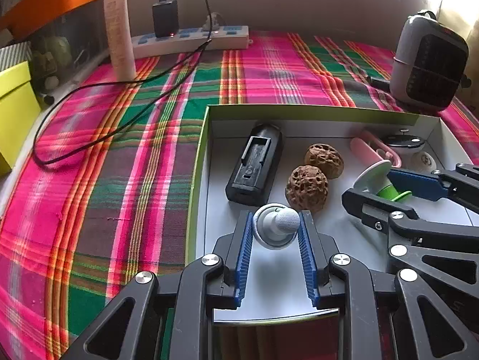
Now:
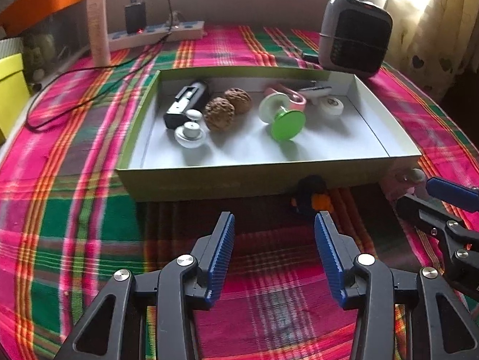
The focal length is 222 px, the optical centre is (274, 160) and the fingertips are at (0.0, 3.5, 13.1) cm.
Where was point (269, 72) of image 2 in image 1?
[352, 115]
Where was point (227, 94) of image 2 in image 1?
[314, 155]
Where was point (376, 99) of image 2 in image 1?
[462, 151]
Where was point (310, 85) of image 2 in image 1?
[399, 134]
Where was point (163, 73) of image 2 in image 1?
[213, 109]
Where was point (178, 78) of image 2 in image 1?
[235, 118]
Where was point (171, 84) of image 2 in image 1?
[225, 124]
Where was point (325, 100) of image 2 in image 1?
[419, 158]
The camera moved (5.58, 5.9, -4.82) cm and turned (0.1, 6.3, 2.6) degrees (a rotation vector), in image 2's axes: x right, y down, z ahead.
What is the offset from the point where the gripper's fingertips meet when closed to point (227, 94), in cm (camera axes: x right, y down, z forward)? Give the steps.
In image 1: (314, 155)
Lens distortion: small
Without the rotation = (314, 155) rotated by (-0.1, -6.3, -2.6) degrees = (289, 154)
Shift in x = 289 − 227 = 62 px
Pixels from centre = 289 − 274 = 15 px
Depth = (focal length × move right − pixels from centre × move ahead) / shift = (222 × 5.58 − 15 × (-4.82)) / 62 = (1238.76 − (-72.3)) / 62 = 1311.06 / 62 = 21.1 cm
Right of the camera ≈ -4.7 cm
Down from the camera ≈ -6.5 cm
From the fingertips = (right, down, depth) − fingertips = (-4.7, -6.5, 21.1) − (0.0, 3.5, 13.1) = (-4.7, -10.0, 8.0) cm
Would closing now pinch that exact spot? no
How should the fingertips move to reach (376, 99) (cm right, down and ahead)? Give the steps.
In image 1: (462, 151)
Lens distortion: too large to triangulate
Depth by eye ≈ 22.5 cm
Right of the camera ≈ 11.5 cm
Down from the camera ≈ -6.9 cm
From the fingertips = (right, down, depth) − fingertips = (11.5, -6.9, 22.5) − (0.0, 3.5, 13.1) = (11.5, -10.4, 9.4) cm
Would closing now pinch that exact spot? no
